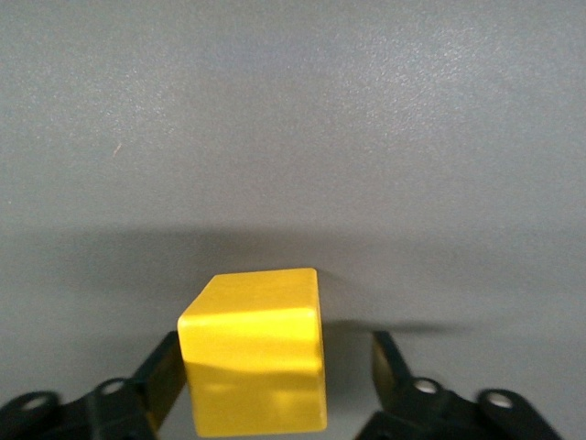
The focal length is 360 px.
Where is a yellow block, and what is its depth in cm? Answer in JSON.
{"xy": [251, 329], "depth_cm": 11.9}
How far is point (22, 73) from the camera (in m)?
0.163
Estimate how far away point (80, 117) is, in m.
0.164
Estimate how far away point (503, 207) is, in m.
0.164
